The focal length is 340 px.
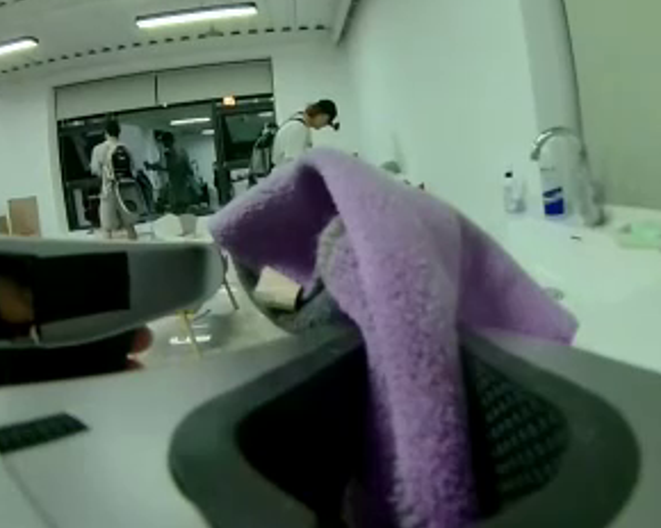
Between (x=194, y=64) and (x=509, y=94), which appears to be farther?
(x=194, y=64)

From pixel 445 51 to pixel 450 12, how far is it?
0.19 metres

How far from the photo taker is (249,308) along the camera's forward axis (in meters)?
2.60

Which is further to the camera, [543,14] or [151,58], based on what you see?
[151,58]

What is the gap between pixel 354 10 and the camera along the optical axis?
3091 millimetres

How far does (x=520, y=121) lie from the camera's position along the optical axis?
3.092 ft

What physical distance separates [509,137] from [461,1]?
661 mm

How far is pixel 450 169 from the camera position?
159.6 centimetres

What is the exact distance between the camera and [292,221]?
0.14 metres

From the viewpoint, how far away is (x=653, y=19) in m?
0.46

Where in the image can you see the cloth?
(390, 317)

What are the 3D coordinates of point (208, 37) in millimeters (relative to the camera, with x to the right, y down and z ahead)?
(-1681, -2674, 3719)

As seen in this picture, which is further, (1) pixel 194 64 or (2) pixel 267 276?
(1) pixel 194 64

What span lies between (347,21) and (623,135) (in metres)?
3.73

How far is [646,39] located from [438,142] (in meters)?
1.18

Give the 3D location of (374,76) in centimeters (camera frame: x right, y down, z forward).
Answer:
(34.2, -163.3, 271.2)

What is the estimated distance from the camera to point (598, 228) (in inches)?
25.71

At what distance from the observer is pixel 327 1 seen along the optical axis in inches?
125.60
